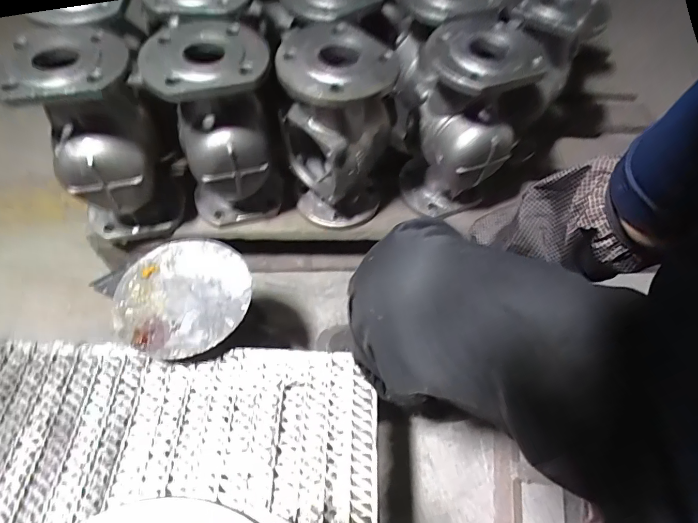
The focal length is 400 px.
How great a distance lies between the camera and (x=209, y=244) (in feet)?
1.823

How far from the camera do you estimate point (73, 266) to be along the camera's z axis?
79.2 cm

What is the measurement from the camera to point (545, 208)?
393 millimetres

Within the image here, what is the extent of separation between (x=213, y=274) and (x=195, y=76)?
9.45 inches

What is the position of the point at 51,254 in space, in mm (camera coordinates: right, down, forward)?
(-574, -14, 769)

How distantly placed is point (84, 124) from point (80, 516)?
443 mm

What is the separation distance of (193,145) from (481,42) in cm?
41.2

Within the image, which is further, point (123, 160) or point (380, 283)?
point (123, 160)

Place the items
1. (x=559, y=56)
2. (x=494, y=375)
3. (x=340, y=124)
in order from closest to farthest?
(x=494, y=375) → (x=340, y=124) → (x=559, y=56)

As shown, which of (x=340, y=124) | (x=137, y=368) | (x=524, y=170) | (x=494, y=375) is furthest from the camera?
(x=524, y=170)

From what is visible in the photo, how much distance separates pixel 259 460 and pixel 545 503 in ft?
1.504

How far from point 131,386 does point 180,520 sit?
0.356 metres

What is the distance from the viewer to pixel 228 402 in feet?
1.581

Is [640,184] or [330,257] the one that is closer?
[640,184]

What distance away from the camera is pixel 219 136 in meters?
0.531

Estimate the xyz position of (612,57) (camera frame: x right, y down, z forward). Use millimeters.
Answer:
(685, -531, 1032)

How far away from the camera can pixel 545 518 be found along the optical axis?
1.988 ft

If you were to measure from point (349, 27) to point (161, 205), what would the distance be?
1.426ft

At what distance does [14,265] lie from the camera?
0.762 meters

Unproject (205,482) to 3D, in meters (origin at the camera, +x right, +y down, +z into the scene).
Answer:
(-0.156, 0.240, 0.432)

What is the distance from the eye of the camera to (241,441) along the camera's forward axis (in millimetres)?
457

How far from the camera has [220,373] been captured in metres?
0.497

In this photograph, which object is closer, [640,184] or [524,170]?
[640,184]
